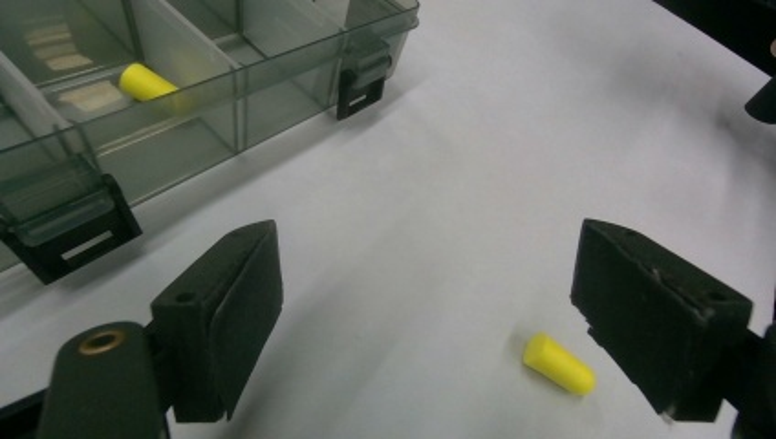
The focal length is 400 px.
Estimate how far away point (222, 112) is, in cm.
12.8
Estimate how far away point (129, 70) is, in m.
0.145
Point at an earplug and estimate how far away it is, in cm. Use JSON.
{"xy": [559, 363], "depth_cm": 13.4}
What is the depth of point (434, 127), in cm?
20.1
